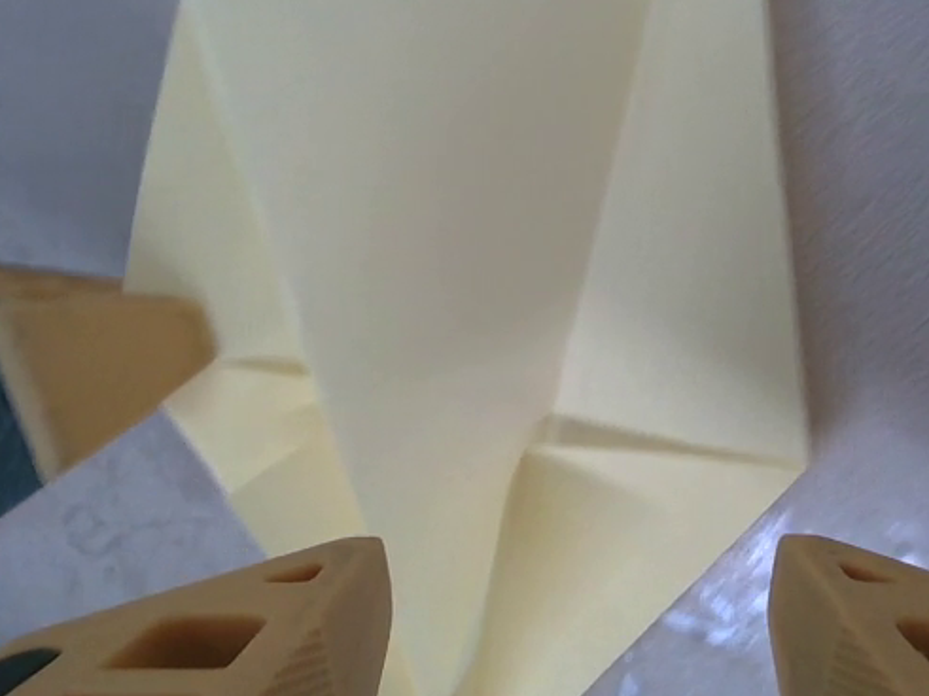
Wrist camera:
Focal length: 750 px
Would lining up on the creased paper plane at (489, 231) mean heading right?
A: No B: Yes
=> A
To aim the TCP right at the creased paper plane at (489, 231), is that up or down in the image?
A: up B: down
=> A
